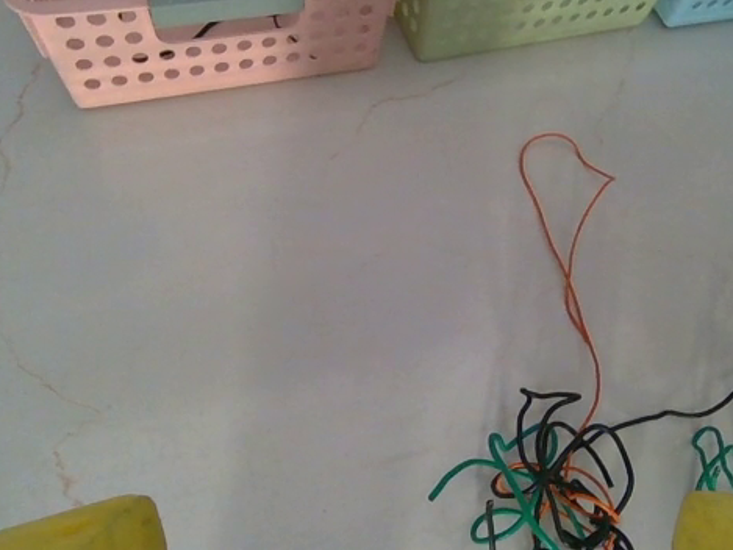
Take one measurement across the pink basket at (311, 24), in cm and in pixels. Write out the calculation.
Actual size ≈ 19.4 cm
Opposite edges: (19, 14), (388, 14)
Size in the image = 388 − 19 = 369 px
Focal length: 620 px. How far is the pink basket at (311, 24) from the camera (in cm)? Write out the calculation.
Depth = focal length × actual size ÷ size in the image = 620 × 19.4 ÷ 369 = 32.6 cm
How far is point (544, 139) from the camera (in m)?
0.41
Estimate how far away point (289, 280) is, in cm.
34.5
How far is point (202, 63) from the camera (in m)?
0.36
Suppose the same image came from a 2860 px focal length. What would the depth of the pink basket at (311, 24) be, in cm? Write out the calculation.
Depth = focal length × actual size ÷ size in the image = 2860 × 19.4 ÷ 369 = 150.4 cm
